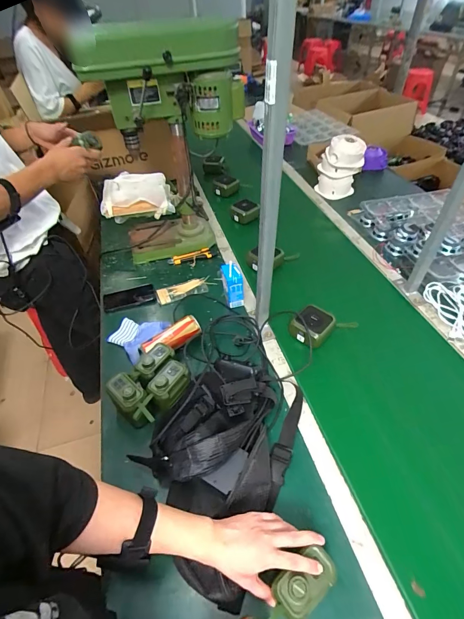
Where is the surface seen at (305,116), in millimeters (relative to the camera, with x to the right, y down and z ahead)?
(462, -1211, 2001)

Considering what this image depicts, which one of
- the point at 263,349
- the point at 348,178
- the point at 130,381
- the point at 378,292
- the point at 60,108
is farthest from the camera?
the point at 60,108

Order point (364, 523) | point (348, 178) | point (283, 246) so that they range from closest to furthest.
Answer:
point (364, 523) → point (283, 246) → point (348, 178)

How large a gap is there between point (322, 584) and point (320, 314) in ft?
1.707

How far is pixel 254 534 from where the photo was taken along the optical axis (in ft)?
1.458

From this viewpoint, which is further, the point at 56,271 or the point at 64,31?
the point at 64,31

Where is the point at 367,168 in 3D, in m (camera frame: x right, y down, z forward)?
(0.609, -0.632, 1.434)

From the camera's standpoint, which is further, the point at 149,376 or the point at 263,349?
the point at 263,349

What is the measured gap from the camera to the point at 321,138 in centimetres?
174.5

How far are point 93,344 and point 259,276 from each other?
0.739 meters

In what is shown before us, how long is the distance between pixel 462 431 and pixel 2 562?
3.240 feet

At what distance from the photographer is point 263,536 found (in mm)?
443

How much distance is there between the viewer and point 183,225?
1107 mm

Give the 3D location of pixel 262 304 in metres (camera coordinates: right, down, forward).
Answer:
(0.073, -0.012, 0.759)

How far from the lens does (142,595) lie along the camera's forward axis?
1.622 ft

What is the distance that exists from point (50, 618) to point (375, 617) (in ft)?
1.447

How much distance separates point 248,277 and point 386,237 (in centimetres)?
48.6

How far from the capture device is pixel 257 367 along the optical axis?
0.718 m

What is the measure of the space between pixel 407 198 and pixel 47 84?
1611 millimetres

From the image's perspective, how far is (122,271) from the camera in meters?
1.051

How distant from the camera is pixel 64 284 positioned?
0.956 m

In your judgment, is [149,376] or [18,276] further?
[18,276]

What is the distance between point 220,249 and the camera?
3.597ft
